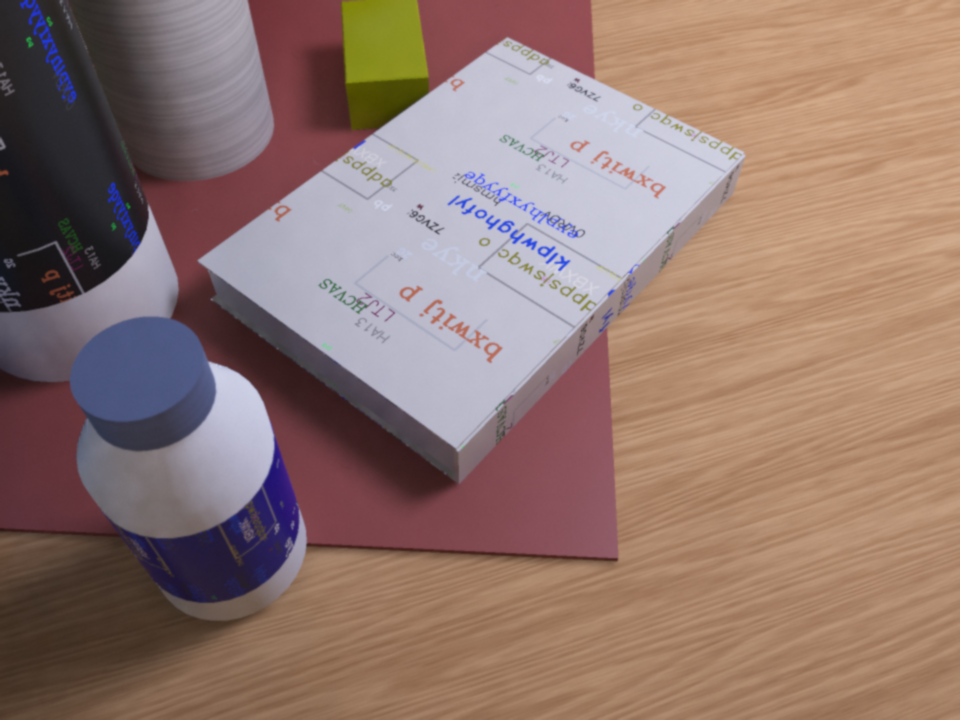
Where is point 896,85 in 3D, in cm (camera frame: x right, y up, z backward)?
(20.6, 13.6, -43.4)

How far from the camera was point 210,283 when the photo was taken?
34.9 cm

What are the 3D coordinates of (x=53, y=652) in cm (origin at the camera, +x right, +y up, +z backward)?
(-12.9, -8.8, -26.5)

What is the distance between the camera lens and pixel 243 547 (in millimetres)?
239

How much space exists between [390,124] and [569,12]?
0.150 meters

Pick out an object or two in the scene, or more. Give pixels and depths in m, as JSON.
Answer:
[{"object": "bottle", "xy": [186, 469], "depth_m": 0.210}]

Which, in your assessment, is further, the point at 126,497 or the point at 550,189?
the point at 550,189

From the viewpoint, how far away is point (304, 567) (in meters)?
0.282

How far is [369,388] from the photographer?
0.986ft

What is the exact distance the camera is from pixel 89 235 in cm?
28.1

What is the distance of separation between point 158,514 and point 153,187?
8.40 inches

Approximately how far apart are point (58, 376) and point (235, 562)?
0.125m

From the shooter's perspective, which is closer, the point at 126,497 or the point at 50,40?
the point at 126,497

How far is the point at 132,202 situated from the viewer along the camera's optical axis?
0.298 m

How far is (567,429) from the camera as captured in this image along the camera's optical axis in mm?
311

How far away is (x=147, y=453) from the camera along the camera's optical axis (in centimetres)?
20.5

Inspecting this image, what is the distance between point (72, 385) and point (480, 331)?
5.65 inches
